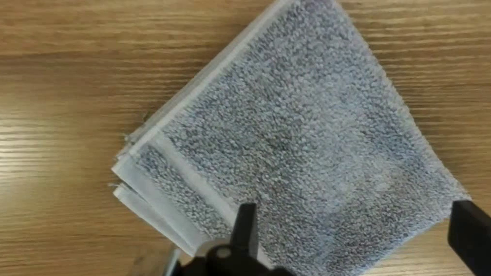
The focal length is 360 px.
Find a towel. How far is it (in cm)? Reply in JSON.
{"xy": [285, 133], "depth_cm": 22.7}
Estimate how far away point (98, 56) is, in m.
0.226
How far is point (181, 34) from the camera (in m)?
0.221
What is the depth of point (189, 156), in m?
0.232
